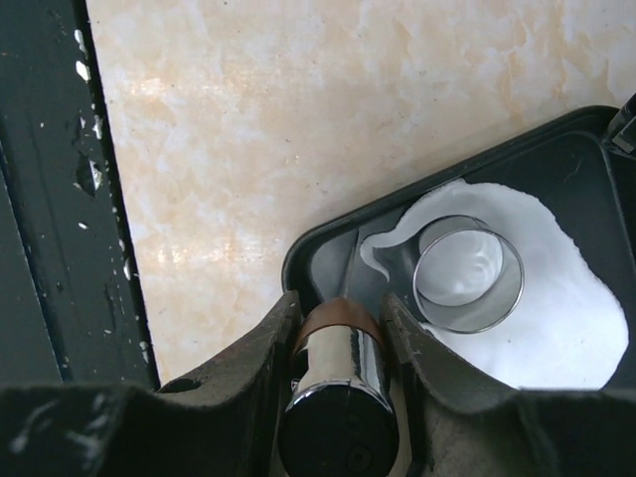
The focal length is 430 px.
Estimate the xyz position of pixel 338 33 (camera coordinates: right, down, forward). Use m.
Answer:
(0.012, -0.119, 0.250)

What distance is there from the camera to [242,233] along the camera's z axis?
291mm

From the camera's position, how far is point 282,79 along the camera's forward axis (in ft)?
0.852

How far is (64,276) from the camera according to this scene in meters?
0.305

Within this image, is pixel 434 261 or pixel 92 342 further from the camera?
pixel 92 342

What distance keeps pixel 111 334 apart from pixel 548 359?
1.035 ft

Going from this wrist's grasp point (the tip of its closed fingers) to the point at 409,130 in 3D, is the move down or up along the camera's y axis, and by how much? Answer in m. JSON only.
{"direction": "up", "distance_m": 0.089}

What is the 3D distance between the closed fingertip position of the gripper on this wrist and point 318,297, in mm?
153

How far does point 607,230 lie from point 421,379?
10.69 inches

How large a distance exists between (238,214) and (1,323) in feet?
0.600

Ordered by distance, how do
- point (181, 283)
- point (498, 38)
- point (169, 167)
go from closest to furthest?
point (498, 38) → point (169, 167) → point (181, 283)

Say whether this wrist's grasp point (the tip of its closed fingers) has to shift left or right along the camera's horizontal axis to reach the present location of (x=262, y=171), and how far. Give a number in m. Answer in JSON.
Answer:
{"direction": "left", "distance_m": 0.043}

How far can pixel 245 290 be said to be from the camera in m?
0.304

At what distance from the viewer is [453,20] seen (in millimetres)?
244

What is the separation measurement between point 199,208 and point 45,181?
96mm

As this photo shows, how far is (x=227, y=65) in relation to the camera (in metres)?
0.259

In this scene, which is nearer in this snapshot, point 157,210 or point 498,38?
point 498,38

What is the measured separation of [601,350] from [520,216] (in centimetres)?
12.1

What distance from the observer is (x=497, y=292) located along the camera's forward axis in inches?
11.40

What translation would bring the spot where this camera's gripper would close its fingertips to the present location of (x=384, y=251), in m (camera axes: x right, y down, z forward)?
(0.036, -0.012, 0.140)

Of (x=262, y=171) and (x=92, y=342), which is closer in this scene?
(x=262, y=171)

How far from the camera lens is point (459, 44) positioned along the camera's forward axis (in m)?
0.248

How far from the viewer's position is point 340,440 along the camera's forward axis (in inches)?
3.14

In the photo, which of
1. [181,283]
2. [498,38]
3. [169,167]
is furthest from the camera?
[181,283]

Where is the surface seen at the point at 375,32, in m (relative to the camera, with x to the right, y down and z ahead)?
(0.034, -0.120, 0.249)

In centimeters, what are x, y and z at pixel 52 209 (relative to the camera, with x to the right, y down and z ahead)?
(-17.0, -1.9, 29.0)

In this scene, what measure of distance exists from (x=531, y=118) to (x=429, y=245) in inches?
4.01
